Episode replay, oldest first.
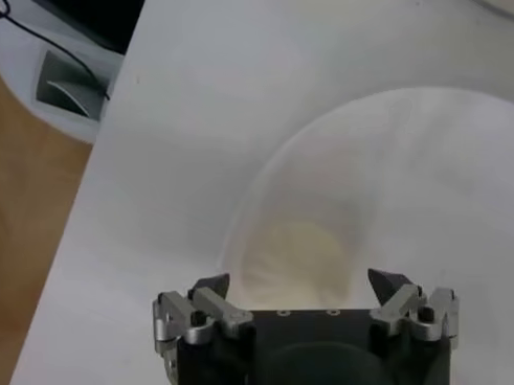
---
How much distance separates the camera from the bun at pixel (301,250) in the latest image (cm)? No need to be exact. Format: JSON {"estimate_cm": 26}
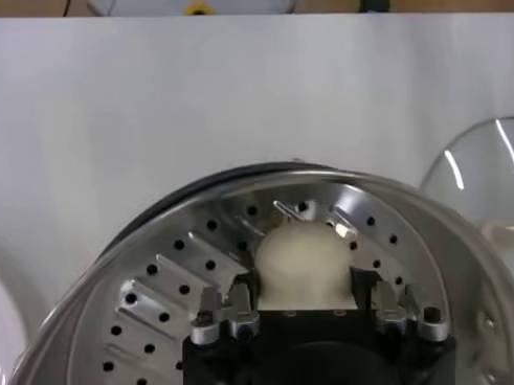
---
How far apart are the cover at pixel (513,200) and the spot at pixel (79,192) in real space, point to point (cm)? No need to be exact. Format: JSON {"estimate_cm": 53}
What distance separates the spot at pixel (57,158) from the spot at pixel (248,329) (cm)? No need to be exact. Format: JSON {"estimate_cm": 30}
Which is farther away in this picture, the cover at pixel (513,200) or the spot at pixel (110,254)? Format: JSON {"estimate": "cover at pixel (513,200)"}
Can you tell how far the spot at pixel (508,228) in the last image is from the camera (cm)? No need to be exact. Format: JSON {"estimate_cm": 38}
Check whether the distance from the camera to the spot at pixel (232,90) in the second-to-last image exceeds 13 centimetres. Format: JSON {"estimate": true}
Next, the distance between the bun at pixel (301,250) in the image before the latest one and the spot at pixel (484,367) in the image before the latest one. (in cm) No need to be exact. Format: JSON {"estimate_cm": 16}
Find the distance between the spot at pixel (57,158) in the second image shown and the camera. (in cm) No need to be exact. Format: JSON {"estimate_cm": 36}
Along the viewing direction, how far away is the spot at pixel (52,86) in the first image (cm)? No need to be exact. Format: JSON {"estimate_cm": 89}
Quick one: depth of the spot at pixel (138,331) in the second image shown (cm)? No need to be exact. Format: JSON {"estimate_cm": 23}
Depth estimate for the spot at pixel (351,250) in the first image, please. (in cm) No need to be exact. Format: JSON {"estimate_cm": 26}
